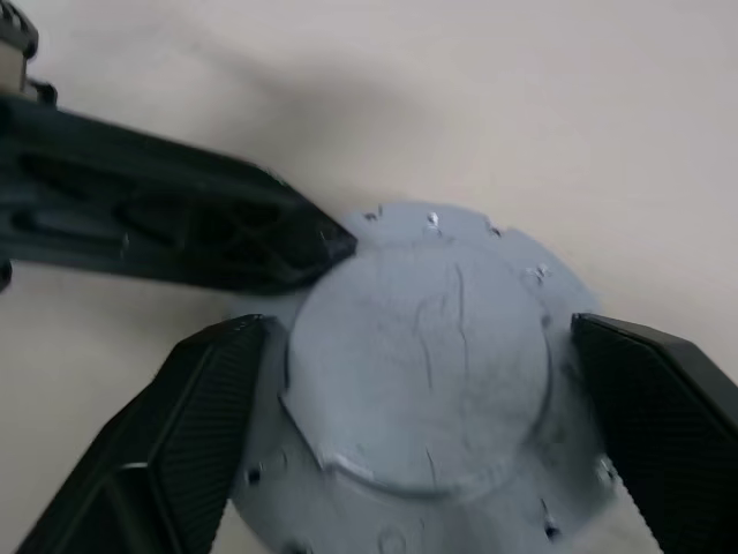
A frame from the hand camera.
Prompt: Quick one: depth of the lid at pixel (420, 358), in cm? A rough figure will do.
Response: 9cm.

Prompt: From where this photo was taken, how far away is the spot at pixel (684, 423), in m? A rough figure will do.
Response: I'd say 0.06m.

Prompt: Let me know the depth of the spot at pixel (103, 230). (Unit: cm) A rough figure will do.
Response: Estimated at 8cm.

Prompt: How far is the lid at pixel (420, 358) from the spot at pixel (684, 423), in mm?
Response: Straight line: 43mm.

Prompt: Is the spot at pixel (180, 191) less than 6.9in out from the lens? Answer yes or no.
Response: yes

